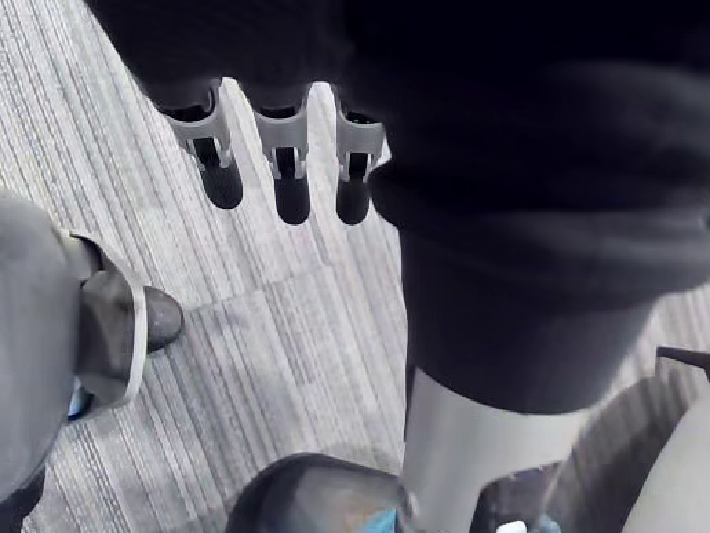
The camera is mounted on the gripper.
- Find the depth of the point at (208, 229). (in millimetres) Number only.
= 450
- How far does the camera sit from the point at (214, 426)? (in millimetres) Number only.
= 425
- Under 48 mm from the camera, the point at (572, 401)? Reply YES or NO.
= NO.
